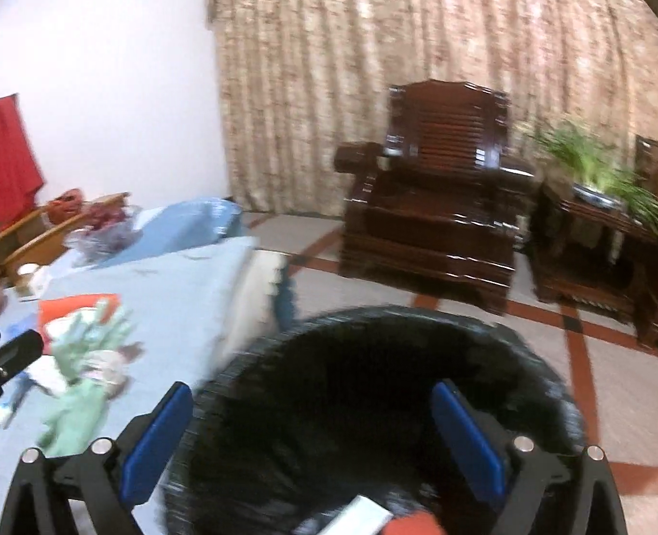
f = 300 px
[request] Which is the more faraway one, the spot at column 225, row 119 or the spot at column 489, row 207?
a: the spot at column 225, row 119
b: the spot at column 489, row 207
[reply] a
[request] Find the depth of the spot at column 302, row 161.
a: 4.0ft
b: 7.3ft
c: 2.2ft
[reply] b
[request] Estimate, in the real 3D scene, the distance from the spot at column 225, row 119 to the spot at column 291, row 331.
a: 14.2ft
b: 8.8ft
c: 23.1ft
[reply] b
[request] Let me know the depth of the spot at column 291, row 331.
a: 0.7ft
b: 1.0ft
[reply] b
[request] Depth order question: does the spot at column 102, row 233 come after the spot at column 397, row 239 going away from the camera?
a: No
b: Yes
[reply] a
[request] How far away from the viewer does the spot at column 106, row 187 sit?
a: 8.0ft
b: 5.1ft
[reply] b
